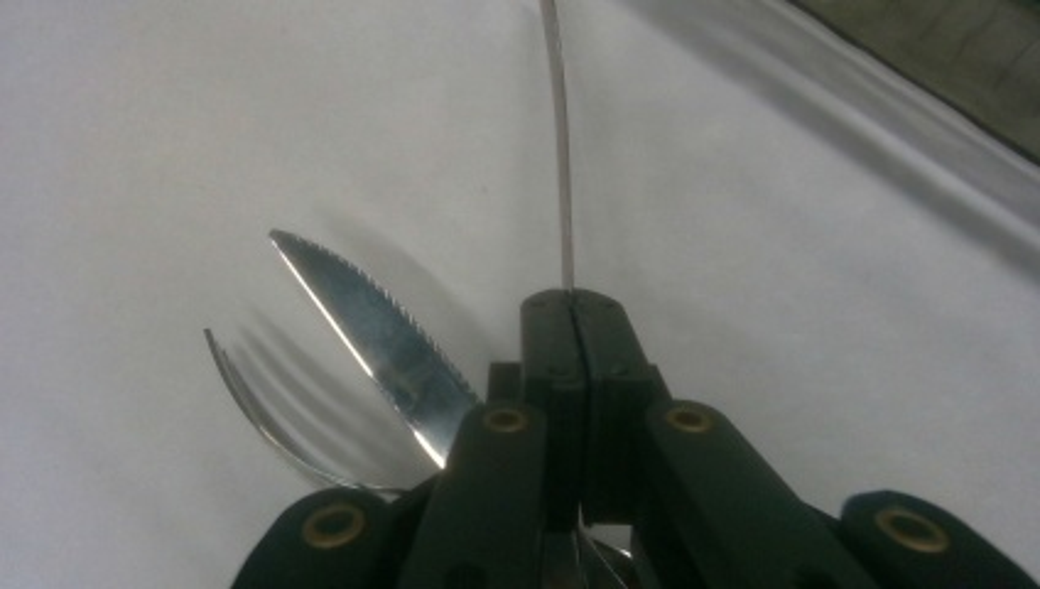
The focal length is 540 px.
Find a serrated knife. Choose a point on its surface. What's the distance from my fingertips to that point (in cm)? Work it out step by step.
Where the fingertips would meet: at (561, 325), depth: about 11.2 cm
Serrated knife: at (423, 386), depth: about 10.9 cm
Ahead = object depth - fingertip depth = 10.9 - 11.2 = -0.3 cm
Right of the fingertips: about -2.8 cm
Down from the fingertips: about 1.2 cm
Total distance = sqrt(ahead^2 + right^2 + down^2) = sqrt((-0.3)^2 + (-2.8)^2 + 1.2^2) = 3.1 cm
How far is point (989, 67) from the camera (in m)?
0.114
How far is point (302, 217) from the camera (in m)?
0.134
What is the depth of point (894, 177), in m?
0.128
